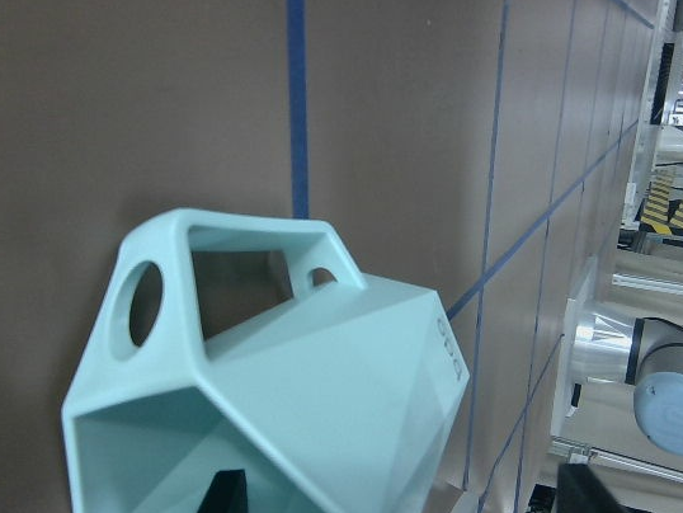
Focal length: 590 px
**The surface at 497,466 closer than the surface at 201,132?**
no

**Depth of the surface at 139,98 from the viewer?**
~14.3 cm

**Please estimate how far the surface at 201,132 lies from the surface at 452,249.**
~23.7 cm

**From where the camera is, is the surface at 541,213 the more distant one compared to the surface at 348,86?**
yes

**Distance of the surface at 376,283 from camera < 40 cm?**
yes

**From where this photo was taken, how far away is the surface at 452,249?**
~37.2 cm

